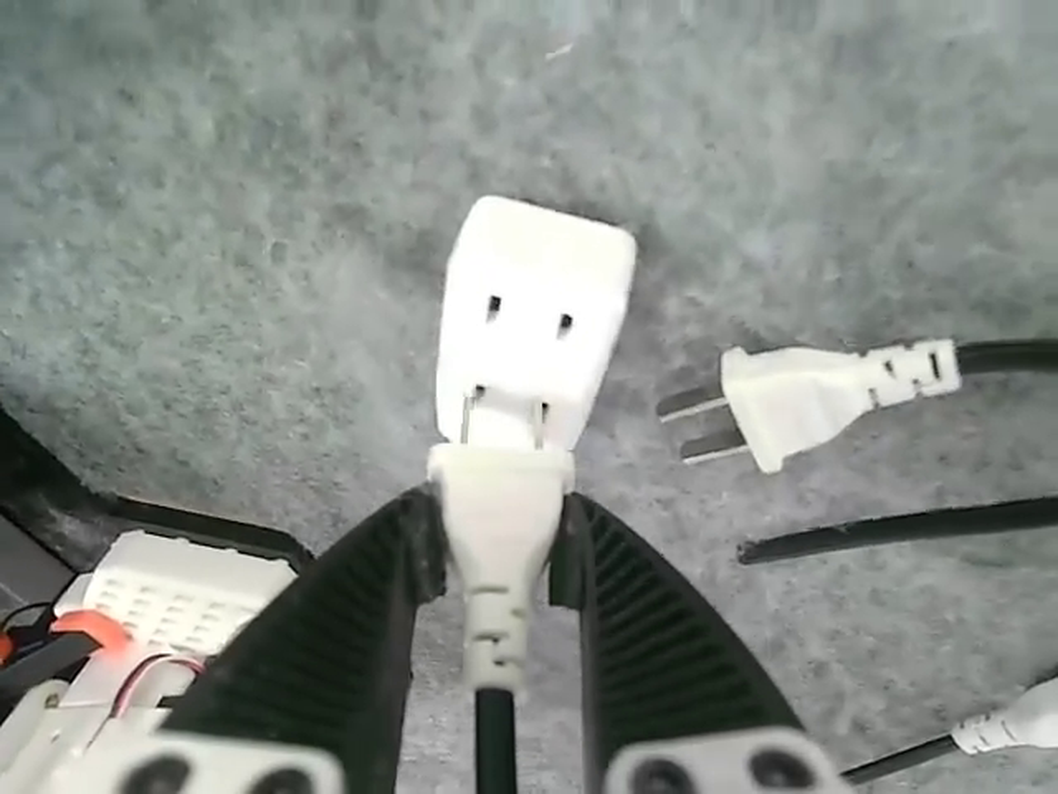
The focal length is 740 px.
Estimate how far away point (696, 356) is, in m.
0.15
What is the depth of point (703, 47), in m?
0.12
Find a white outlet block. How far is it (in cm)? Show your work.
Pixel: (538, 285)
Edges: (503, 445), (553, 210)
Size in pixels = sqrt((553 - 503)^2 + (445 - 210)^2) = 240 px
True size ≈ 4.3 cm
Depth = focal length * true size / size in pixels = 740 * 4.3 / 240 = 13.3 cm
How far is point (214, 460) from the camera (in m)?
0.20
